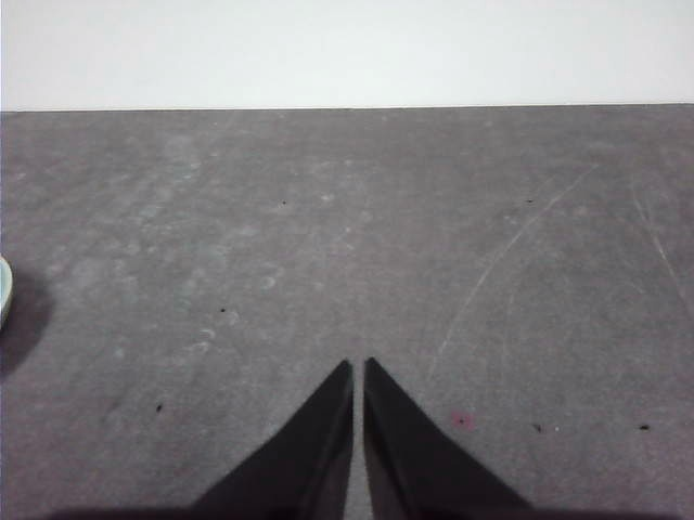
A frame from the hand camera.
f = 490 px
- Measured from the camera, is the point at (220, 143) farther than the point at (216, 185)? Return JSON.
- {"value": true}
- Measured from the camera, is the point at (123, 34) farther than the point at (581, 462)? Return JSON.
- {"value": true}
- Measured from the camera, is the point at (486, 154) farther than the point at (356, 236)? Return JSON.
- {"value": true}
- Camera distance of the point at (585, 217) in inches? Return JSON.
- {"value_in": 16.9}
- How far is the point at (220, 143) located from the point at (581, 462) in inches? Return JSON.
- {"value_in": 20.0}
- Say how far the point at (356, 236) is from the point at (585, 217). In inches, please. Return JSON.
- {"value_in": 7.9}
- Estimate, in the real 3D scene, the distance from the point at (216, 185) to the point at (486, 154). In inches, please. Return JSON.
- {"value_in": 11.7}
